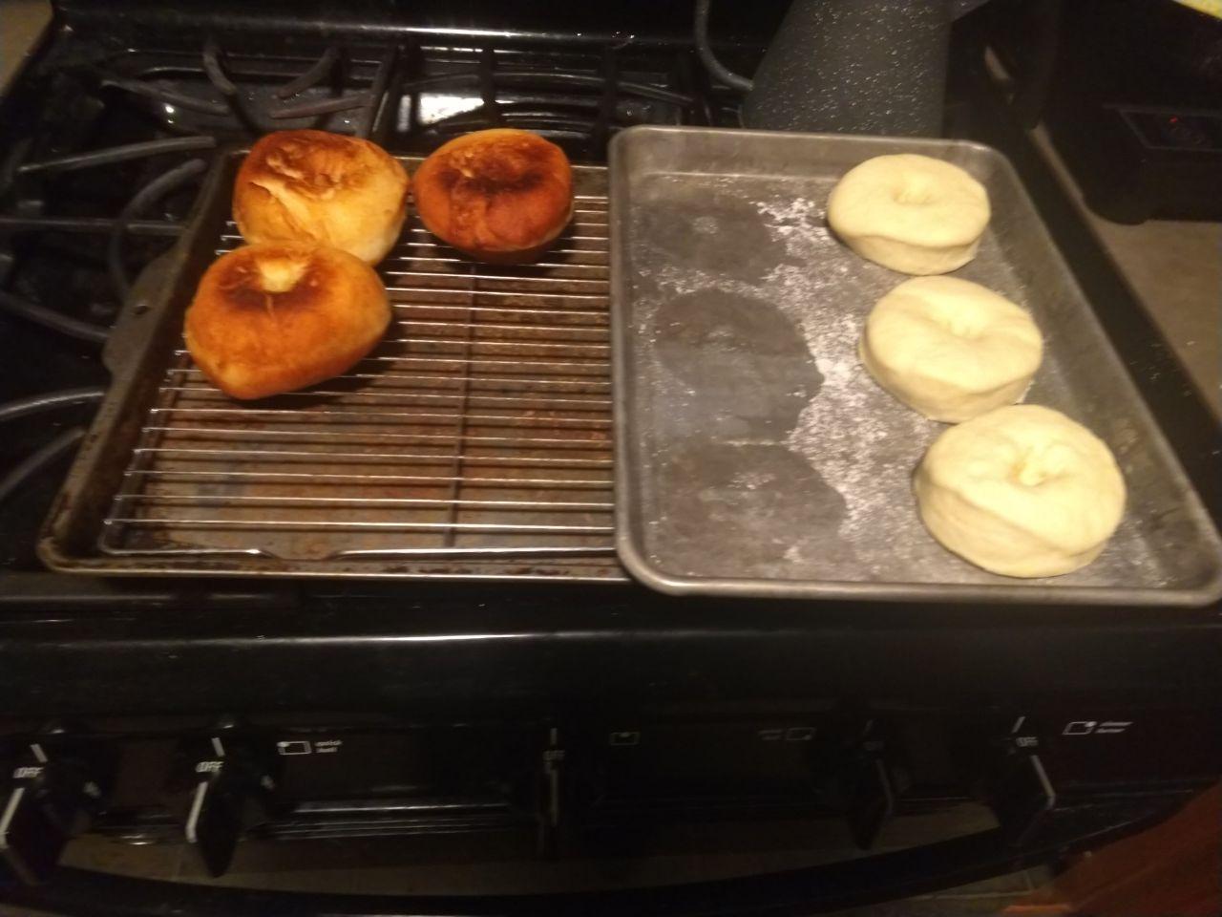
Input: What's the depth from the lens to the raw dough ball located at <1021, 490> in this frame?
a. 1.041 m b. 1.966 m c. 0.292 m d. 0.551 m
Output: d
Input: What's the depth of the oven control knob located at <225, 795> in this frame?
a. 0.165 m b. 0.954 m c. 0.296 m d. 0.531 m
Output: d
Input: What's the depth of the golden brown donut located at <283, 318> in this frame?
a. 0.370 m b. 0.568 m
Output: b
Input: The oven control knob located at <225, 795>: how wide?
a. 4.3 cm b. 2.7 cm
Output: a
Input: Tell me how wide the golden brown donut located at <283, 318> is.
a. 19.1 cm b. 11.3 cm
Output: b
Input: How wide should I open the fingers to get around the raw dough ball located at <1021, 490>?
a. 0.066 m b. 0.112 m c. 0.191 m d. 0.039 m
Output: b
